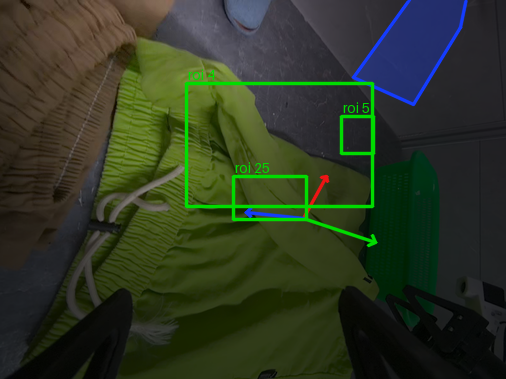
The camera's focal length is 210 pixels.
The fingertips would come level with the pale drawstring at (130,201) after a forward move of 4.3 in.
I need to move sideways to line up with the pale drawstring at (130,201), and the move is 3.8 in to the left.
